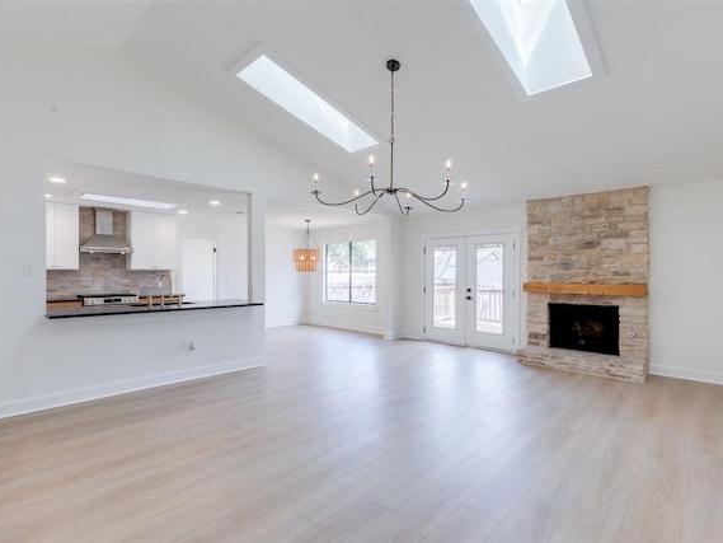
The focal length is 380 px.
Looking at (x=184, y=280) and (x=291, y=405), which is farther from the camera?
(x=184, y=280)

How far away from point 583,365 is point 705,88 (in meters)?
3.24

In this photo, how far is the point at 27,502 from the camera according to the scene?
2.16 metres

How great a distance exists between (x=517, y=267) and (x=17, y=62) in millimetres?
6515

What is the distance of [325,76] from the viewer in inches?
150

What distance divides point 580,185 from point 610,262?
1118mm

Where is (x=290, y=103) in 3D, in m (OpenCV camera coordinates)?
(-0.85, -1.99, 4.52)

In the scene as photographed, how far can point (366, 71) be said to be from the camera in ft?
11.9

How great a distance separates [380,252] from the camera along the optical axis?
7.80m

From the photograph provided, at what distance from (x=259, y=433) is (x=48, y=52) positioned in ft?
13.4

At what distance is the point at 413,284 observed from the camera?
758cm

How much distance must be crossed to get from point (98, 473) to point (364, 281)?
21.6 feet

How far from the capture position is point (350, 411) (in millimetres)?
3596

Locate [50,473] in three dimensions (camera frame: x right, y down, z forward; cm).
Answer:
(-204, 132, 247)

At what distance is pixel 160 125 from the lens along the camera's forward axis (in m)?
4.31

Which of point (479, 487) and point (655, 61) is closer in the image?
point (479, 487)

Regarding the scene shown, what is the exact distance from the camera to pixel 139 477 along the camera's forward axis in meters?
2.44

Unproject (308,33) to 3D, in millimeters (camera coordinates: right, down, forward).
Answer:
(-472, -2090, 3348)

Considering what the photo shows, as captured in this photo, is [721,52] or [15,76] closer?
[721,52]

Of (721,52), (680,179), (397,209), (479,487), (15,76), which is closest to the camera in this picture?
(479,487)

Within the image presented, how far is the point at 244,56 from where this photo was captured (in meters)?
3.75

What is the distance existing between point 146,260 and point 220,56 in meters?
4.45

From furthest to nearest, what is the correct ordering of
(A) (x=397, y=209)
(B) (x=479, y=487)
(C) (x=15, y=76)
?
(A) (x=397, y=209) > (C) (x=15, y=76) > (B) (x=479, y=487)
